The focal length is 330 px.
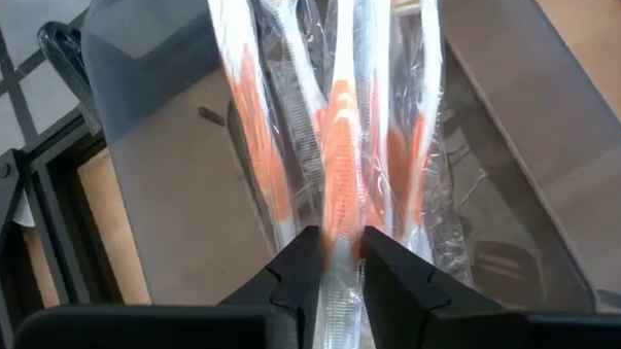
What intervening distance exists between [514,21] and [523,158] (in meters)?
0.066

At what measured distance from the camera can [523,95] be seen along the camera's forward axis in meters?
0.153

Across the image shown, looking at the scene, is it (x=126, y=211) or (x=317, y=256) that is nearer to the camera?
(x=317, y=256)

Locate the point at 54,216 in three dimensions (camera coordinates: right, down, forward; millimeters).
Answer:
(-148, 24, 188)

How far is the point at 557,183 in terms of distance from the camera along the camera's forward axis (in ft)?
0.472

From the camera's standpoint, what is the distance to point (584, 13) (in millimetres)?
152

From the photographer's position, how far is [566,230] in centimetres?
14.0

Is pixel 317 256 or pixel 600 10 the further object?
pixel 600 10

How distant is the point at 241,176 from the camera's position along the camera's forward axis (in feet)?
0.588

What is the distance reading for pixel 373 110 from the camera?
0.100m

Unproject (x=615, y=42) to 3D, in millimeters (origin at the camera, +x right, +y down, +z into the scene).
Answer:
(133, -57, 147)

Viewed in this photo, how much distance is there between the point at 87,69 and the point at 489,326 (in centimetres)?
22.2

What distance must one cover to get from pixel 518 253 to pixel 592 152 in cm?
5.3

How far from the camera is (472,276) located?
146 mm

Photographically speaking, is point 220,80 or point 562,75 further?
point 220,80

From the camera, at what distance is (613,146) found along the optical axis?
141 millimetres

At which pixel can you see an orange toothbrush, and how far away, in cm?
[341, 170], 9.9 cm

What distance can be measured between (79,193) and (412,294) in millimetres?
218
